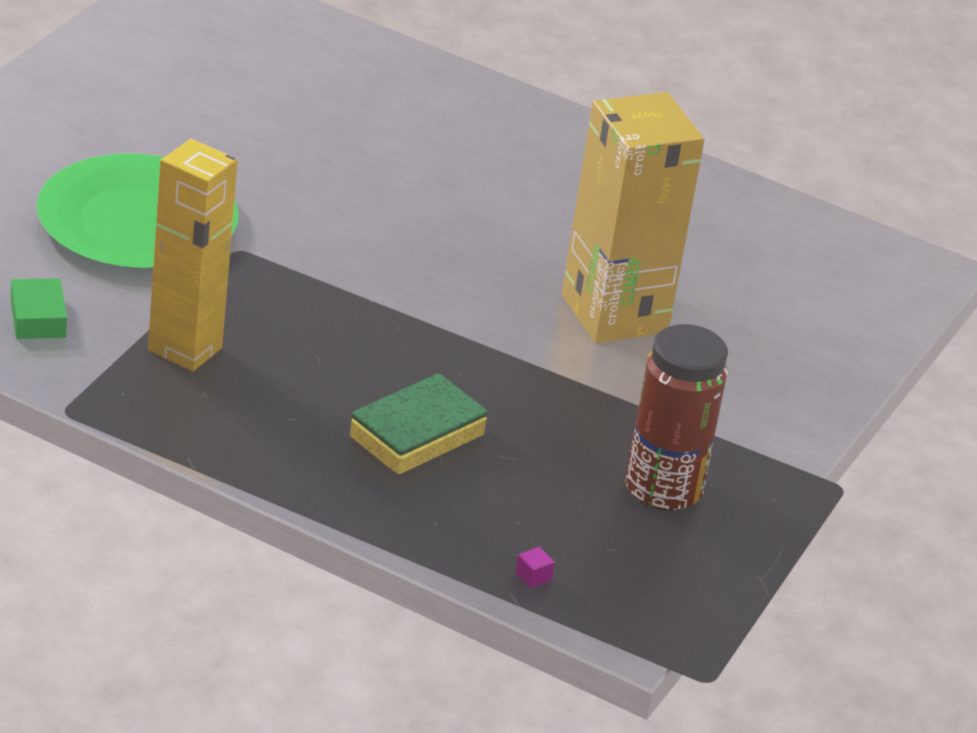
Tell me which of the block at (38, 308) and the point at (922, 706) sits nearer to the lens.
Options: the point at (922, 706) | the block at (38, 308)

the block at (38, 308)

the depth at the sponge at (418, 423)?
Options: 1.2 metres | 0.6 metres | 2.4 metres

2.4 metres

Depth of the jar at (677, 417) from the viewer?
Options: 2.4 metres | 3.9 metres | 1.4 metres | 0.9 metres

2.4 metres

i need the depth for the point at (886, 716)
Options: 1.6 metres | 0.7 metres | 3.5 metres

3.5 metres

